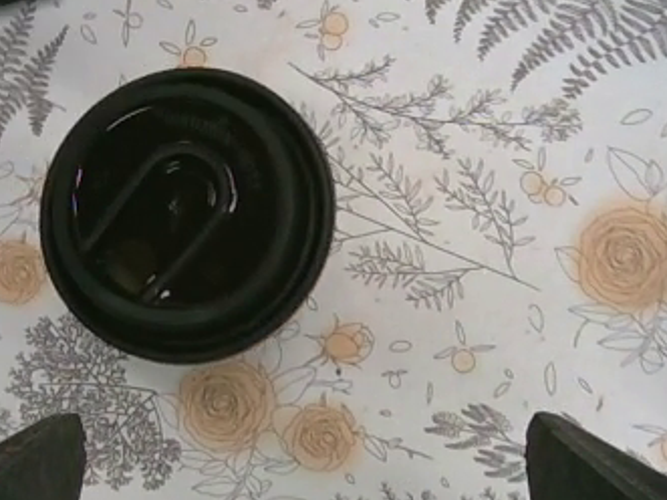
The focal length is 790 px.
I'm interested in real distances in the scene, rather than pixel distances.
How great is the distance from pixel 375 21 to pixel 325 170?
0.429ft

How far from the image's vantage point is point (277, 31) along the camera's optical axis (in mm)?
343

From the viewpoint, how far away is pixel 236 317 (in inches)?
8.75

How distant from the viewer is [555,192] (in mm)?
325

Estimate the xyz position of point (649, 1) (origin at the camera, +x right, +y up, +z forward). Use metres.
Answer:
(0.129, 0.101, 0.337)

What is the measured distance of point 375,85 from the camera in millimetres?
337

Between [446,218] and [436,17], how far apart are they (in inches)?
3.34

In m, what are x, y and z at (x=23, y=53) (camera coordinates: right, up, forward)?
(-0.135, 0.085, 0.349)

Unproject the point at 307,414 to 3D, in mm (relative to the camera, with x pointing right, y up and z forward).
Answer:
(-11, -66, 316)

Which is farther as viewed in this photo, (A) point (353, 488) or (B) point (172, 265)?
(A) point (353, 488)

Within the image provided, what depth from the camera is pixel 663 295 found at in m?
0.316

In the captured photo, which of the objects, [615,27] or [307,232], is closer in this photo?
[307,232]

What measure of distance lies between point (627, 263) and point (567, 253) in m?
0.024

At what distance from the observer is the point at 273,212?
225 mm

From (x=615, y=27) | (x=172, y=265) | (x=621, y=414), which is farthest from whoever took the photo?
(x=615, y=27)

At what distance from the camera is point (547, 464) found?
133 millimetres

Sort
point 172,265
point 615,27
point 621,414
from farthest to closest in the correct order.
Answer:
point 615,27 → point 621,414 → point 172,265

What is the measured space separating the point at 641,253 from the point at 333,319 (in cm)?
12.6

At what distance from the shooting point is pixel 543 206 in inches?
12.78

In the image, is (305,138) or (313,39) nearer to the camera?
(305,138)

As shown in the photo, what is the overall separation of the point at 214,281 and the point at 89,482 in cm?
14.3

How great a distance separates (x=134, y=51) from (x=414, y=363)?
17.8 cm

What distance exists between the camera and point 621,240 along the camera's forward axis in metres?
0.321
